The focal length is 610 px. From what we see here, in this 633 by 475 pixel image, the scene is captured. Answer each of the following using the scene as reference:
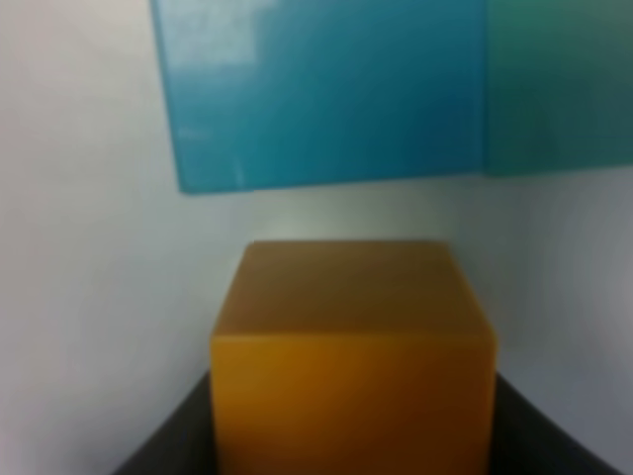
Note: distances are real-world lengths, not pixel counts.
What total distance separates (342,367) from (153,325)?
0.185ft

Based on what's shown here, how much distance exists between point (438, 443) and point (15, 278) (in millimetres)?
89

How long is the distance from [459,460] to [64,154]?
0.090m

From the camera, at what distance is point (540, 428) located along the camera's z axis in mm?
100

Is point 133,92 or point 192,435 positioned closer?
point 192,435

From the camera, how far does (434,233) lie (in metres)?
0.126

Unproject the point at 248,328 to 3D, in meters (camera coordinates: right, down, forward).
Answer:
(-0.010, 0.013, 0.087)

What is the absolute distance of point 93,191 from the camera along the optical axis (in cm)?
12.2

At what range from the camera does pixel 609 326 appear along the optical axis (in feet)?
0.445

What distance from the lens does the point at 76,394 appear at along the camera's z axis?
0.431 ft

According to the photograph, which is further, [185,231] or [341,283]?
[185,231]

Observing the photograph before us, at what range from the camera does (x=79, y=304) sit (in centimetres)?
12.8

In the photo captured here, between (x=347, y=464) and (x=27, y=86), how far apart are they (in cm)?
8.8

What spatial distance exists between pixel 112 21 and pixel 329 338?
7.2 cm

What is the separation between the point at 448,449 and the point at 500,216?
54 mm

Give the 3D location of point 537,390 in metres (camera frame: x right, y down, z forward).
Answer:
(0.040, 0.028, 0.112)

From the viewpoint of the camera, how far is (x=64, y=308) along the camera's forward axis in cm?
12.8

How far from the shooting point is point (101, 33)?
0.376ft

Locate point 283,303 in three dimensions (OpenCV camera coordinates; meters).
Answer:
(-0.005, 0.010, 0.094)

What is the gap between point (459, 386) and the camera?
3.46 inches
